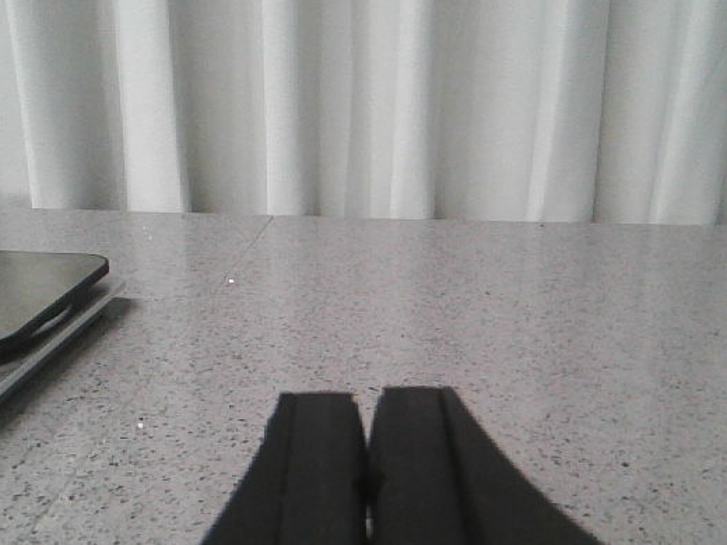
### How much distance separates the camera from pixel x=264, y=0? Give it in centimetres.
Maybe 65.5 centimetres.

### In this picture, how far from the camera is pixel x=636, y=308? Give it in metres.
Pixel x=636, y=308 sits about 0.490 metres away.

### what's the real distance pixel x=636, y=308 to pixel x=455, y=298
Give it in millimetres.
roughly 126 millimetres

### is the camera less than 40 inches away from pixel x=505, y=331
yes

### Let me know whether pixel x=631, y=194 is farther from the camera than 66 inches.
no

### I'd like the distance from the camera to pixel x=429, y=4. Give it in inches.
25.6 inches or so.

